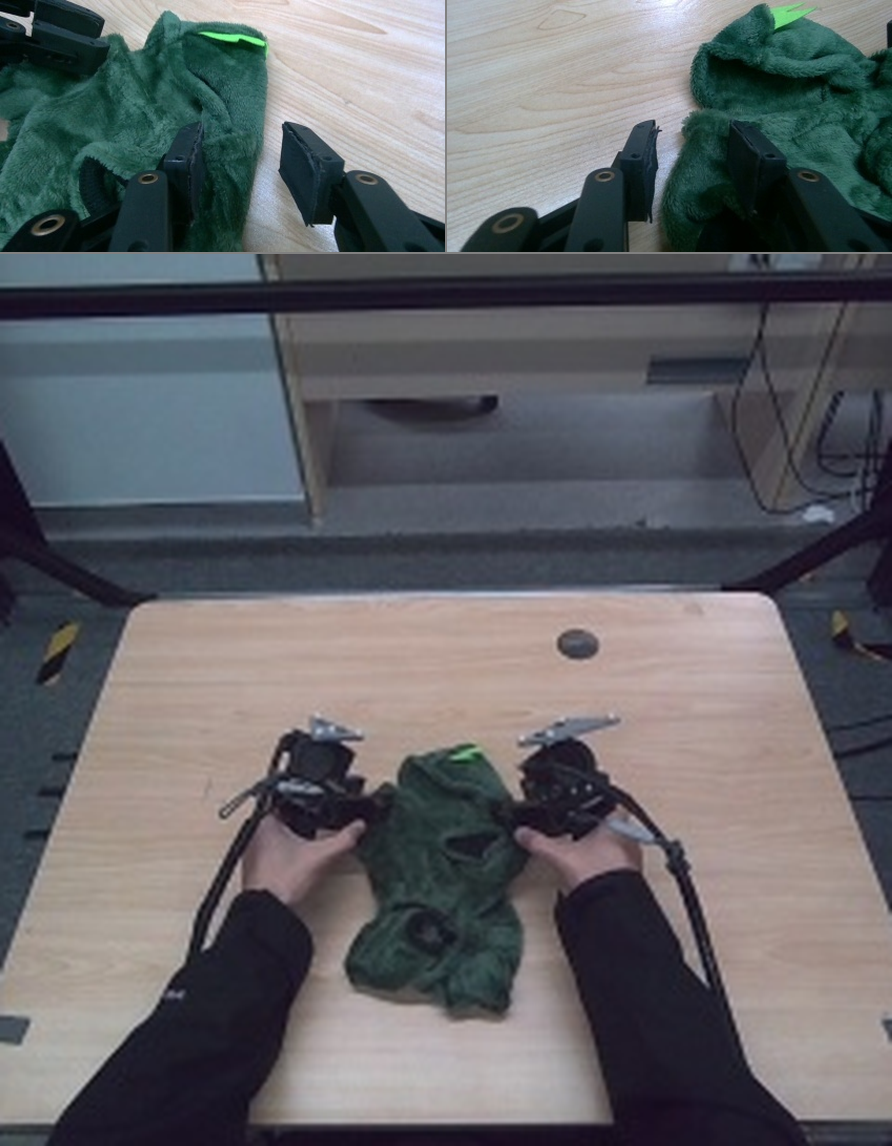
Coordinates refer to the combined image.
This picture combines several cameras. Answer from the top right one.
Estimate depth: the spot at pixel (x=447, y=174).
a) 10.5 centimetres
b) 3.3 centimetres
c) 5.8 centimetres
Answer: a
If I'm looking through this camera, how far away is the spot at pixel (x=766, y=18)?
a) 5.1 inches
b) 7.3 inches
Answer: a
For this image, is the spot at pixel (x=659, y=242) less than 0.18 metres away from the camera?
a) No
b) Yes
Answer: b
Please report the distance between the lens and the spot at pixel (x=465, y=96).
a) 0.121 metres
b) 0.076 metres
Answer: a
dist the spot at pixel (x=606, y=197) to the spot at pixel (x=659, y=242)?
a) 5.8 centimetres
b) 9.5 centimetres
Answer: a
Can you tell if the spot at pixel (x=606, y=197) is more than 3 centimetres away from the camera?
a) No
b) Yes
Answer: b
